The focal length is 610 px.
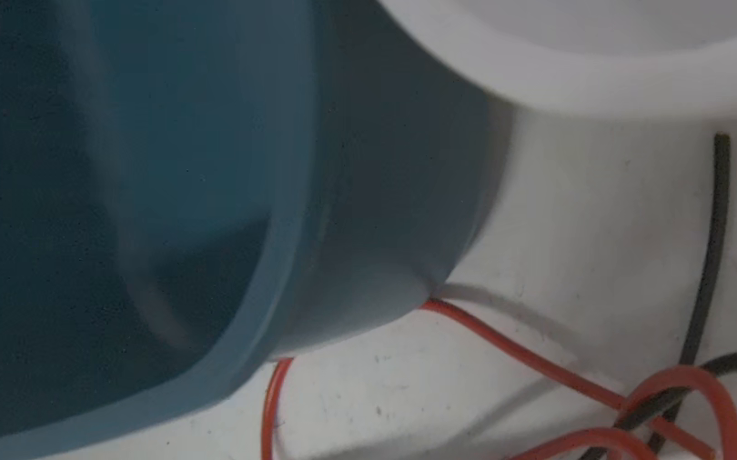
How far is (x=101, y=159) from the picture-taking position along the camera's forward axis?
0.24m

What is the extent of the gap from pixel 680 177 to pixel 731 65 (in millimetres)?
65

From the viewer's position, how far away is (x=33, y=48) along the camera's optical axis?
0.790 feet

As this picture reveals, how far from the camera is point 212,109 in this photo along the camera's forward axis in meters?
0.22

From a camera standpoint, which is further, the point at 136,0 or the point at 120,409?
the point at 136,0

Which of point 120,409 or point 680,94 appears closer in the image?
point 680,94

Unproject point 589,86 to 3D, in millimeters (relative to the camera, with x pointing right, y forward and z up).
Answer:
(25, 69, 15)

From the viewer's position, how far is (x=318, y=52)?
99 mm

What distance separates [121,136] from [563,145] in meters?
0.16

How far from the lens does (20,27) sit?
0.24 m

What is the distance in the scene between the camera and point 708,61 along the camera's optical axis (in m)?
0.06

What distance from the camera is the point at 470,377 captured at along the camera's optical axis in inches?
6.20

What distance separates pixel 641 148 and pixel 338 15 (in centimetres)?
6.7

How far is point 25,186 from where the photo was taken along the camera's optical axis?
0.736ft

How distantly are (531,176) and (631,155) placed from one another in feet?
0.08

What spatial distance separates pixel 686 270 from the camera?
117mm

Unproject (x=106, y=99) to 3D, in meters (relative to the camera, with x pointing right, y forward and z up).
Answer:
(-0.082, 0.244, 0.038)

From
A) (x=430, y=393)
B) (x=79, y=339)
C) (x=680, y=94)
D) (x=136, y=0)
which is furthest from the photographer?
(x=136, y=0)

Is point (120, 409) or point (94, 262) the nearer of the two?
point (120, 409)

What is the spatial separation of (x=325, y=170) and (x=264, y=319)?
25 mm

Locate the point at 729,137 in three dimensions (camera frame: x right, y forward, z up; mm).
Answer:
(71, 112, 18)

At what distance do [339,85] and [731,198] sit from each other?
0.08 m

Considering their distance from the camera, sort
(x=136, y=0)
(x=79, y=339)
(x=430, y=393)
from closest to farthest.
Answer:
1. (x=430, y=393)
2. (x=79, y=339)
3. (x=136, y=0)
